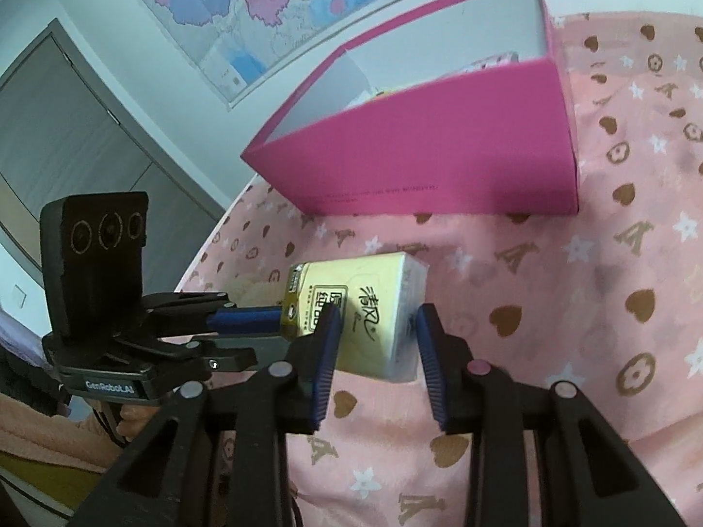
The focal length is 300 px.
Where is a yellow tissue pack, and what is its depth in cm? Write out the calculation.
Pixel: (378, 293)
Edge pixels: (346, 372), (358, 257)
Size in the image = sqrt((358 - 346)^2 + (372 - 257)^2) = 116 px
Physical size ≈ 4.9 cm
Depth = focal length * physical size / size in the image = 300 * 4.9 / 116 = 12.7 cm
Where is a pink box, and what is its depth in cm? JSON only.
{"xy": [486, 139], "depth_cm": 14.3}
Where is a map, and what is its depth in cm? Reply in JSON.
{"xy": [238, 2], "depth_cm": 37.3}
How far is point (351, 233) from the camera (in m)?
0.271
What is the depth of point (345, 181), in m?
0.236
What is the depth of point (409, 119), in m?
0.153
